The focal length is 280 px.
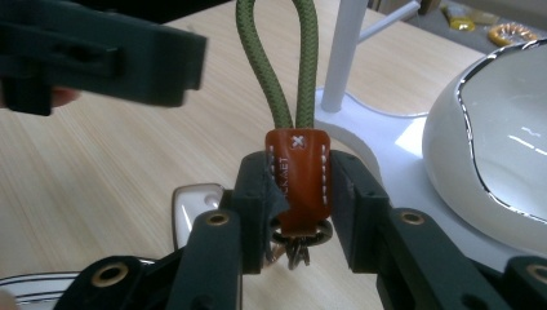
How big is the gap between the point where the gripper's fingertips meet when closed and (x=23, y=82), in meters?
0.129

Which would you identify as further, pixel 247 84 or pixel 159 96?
pixel 247 84

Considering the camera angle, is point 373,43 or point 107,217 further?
point 373,43

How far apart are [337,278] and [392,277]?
0.134 m

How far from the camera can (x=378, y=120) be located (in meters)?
0.268

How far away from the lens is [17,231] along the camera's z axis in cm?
19.6

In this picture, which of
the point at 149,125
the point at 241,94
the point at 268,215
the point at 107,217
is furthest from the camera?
the point at 241,94

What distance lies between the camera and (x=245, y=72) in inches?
12.98

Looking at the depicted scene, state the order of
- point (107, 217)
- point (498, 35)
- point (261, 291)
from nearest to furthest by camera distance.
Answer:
point (261, 291), point (107, 217), point (498, 35)

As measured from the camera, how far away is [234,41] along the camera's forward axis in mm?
374

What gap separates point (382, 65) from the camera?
1.161 feet

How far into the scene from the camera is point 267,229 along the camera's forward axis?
0.253 feet

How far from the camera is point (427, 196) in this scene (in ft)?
0.702

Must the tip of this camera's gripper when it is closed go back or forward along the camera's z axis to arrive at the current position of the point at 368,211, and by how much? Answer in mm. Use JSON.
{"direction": "back", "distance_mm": 43}

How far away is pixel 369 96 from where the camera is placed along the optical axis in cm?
31.2

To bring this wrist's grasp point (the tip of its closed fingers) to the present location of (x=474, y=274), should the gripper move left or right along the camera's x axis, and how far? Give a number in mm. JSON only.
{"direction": "right", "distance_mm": 27}

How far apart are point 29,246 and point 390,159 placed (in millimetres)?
276

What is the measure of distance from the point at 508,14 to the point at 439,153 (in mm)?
1502

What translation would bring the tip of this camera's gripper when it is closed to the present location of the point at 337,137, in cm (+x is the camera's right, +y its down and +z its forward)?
(5.2, -2.3, 15.4)

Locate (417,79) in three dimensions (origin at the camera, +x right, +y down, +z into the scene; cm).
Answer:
(17.5, -9.1, 33.8)

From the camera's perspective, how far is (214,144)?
25.7 cm

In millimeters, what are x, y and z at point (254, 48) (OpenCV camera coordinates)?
(-6, -36, 94)

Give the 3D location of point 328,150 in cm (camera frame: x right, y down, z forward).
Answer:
(1.7, -0.1, 8.7)

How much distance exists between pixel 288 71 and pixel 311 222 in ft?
0.920

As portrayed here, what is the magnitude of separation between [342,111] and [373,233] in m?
0.217

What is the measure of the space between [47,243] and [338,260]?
202mm

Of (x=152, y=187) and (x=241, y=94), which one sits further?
(x=241, y=94)
